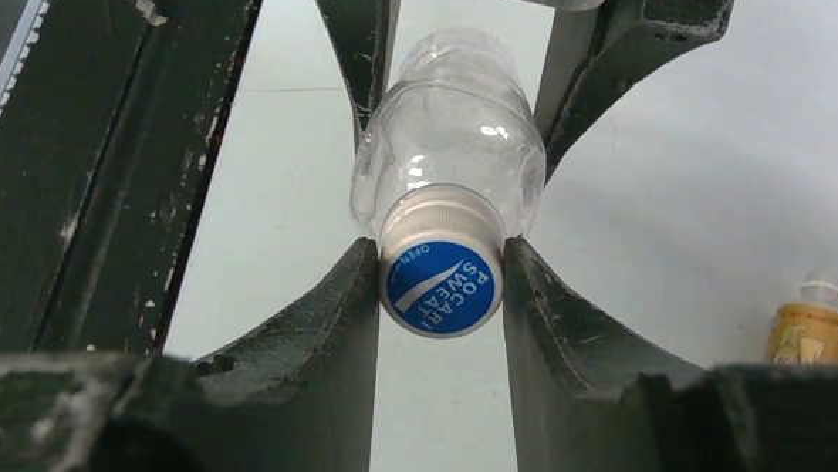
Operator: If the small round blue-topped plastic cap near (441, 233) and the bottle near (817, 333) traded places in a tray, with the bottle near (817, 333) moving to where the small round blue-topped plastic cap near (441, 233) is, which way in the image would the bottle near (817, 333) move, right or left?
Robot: left
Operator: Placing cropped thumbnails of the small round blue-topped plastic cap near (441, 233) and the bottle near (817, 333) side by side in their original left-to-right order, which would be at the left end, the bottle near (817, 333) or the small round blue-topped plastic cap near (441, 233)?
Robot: the small round blue-topped plastic cap
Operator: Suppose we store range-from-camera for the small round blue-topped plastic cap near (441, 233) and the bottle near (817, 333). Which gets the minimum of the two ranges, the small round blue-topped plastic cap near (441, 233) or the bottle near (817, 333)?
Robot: the small round blue-topped plastic cap
